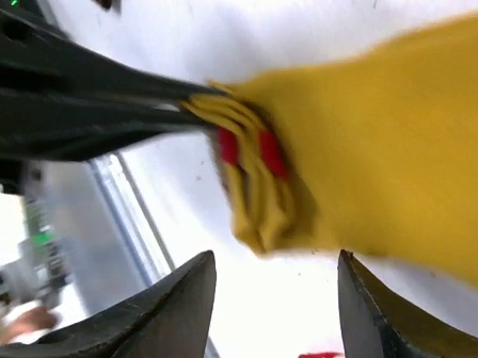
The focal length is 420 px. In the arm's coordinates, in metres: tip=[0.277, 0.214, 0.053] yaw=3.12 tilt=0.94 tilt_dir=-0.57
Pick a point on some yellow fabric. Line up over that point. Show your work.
Yellow fabric: at (458, 148)
Going straight down, the gripper lands at: (344, 230)
Gap right in the picture: about 0.043 m
Gap up in the picture: about 0.044 m
Picture right, in the arm's axes = (cos(yaw), sin(yaw)) = (cos(3.12), sin(3.12)) = (-1.000, 0.022)
Picture up, in the arm's axes = (-sin(yaw), cos(yaw)) = (-0.022, -1.000)
Move = gap right * picture right + gap up * picture up = 0.043 * (-1.000, 0.022) + 0.044 * (-0.022, -1.000) = (-0.044, -0.043) m
New position = tip + move = (0.277, 0.214) + (-0.044, -0.043) = (0.233, 0.171) m
Distance to move = sqrt((-0.044)^2 + (-0.043)^2) = 0.062 m
Lined up already (within 0.02 m)? 0.062 >= 0.02, so no
